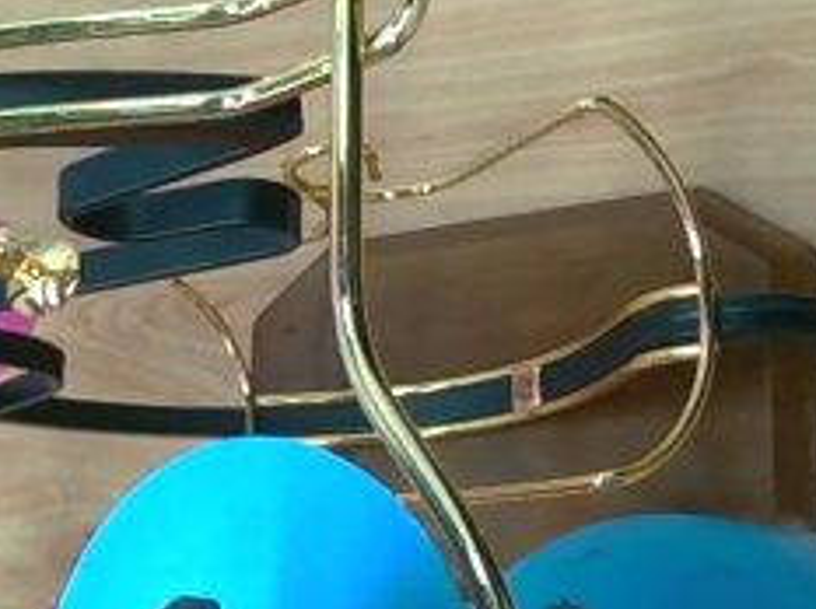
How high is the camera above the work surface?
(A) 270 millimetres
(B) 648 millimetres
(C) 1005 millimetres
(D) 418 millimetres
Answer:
D
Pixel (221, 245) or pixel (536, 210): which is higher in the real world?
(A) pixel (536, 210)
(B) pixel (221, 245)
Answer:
B
